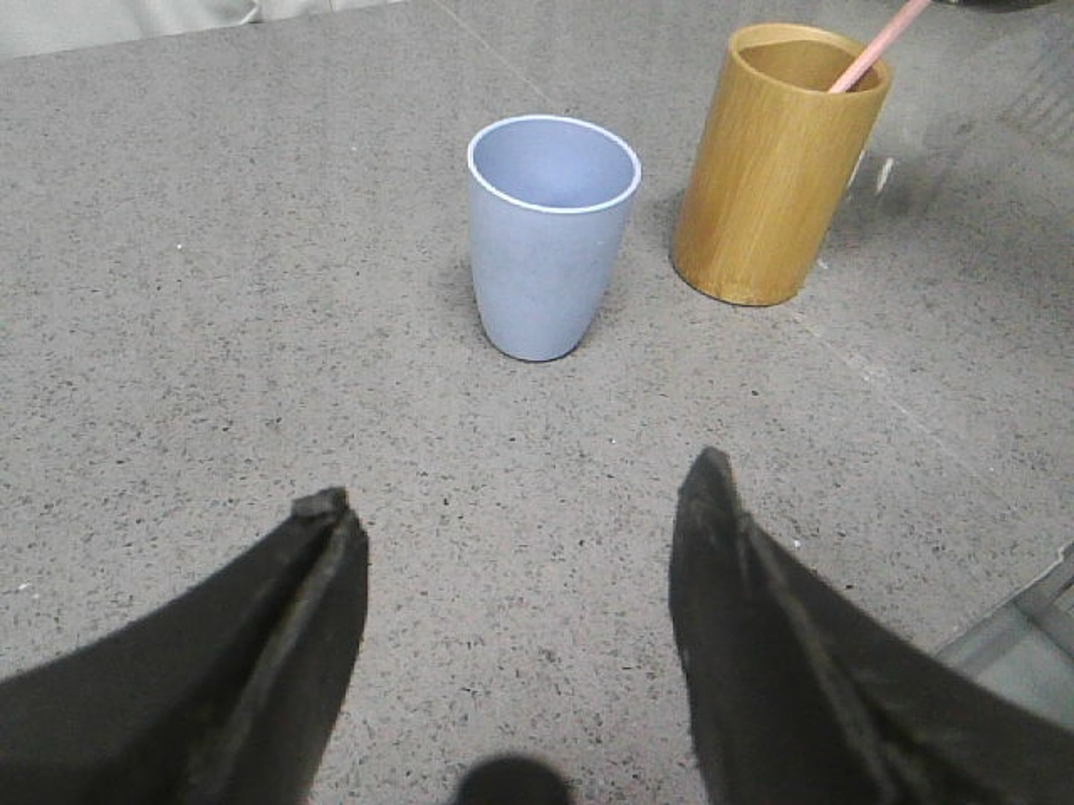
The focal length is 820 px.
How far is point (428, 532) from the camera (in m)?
0.353
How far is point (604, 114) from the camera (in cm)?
61.8
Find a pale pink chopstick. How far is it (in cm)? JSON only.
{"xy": [881, 37], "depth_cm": 41.5}
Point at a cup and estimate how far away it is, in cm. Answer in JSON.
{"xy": [554, 180], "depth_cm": 41.4}
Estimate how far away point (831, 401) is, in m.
0.429
